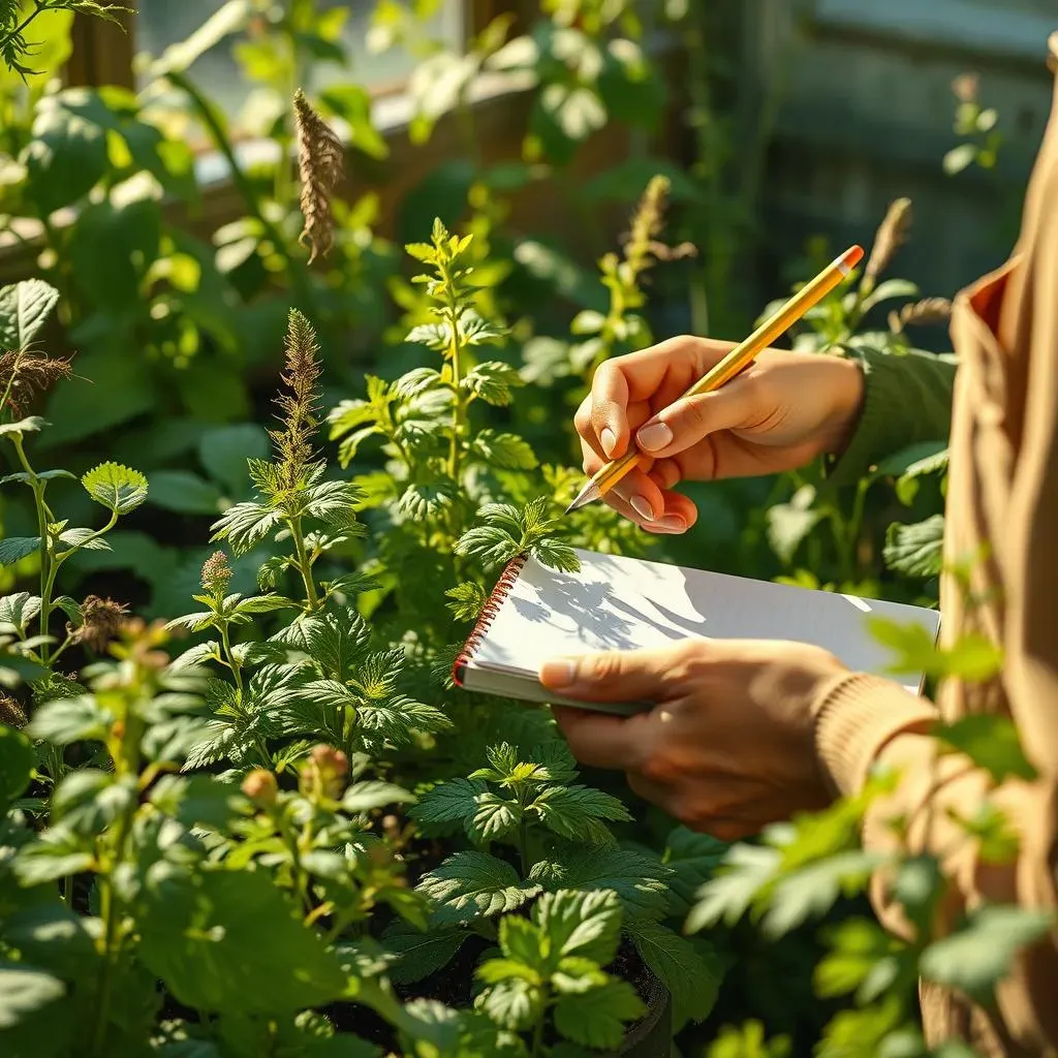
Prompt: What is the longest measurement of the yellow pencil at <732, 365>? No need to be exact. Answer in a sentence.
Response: The longest visible dimension of the yellow pencil at <732, 365> is 169 mm.

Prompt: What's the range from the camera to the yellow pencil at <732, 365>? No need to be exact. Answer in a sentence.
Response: Measured from the camera, the yellow pencil at <732, 365> is 929 mm away.

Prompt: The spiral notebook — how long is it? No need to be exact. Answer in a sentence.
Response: The estimate for the length of the spiral notebook is 189 mm.

